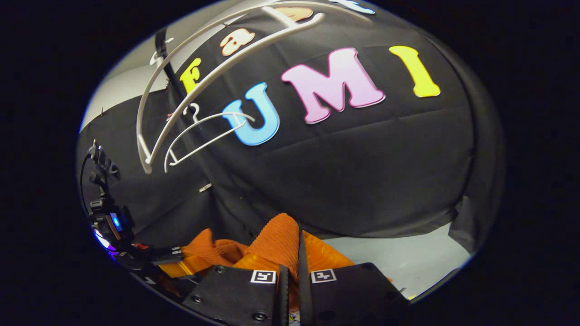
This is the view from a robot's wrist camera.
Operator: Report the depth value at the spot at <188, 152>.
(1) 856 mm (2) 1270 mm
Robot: 1
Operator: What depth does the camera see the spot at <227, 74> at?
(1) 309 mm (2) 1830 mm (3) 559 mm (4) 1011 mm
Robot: 3
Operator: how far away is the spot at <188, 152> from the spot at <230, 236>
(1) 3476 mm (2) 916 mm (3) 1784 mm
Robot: 2
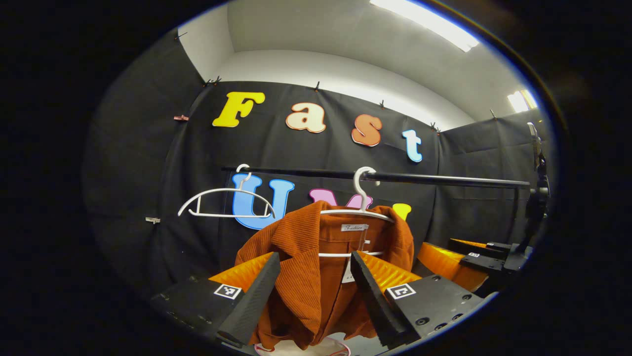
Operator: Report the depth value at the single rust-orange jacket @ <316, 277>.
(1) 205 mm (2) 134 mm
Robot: 1
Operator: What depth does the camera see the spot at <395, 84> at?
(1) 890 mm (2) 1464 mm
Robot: 2
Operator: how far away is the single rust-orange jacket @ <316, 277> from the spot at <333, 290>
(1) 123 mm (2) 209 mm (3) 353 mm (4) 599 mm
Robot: 1
